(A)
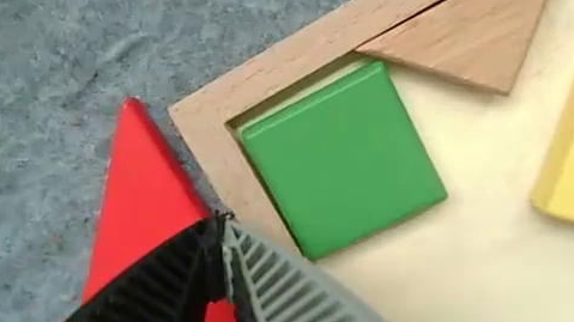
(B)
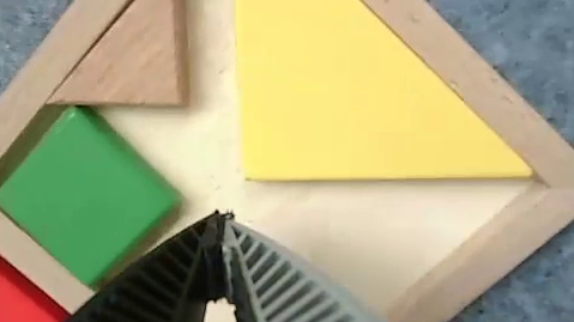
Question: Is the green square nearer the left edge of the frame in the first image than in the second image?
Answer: No.

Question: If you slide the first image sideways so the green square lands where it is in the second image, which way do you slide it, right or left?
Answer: Left.

